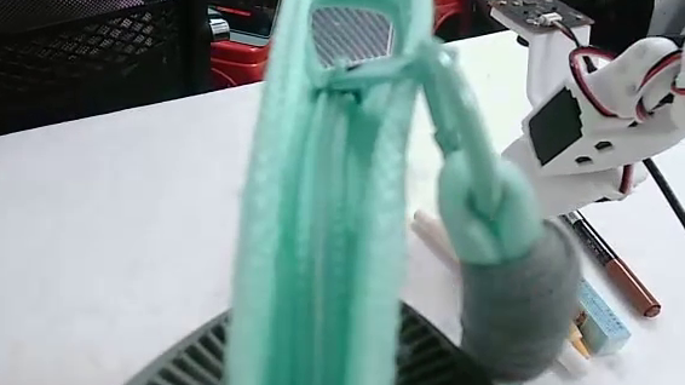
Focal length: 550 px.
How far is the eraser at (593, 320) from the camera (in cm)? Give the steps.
True span: about 2.2 cm
Edges: (581, 332), (609, 307)
Span in pixels = sqrt((609 - 581)^2 + (332 - 307)^2) = 38 px
Distance from the camera = focal length * true span / span in pixels = 550 * 2.2 / 38 = 31.8 cm
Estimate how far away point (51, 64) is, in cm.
66.7
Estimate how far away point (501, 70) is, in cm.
58.9
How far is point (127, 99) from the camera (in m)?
0.748
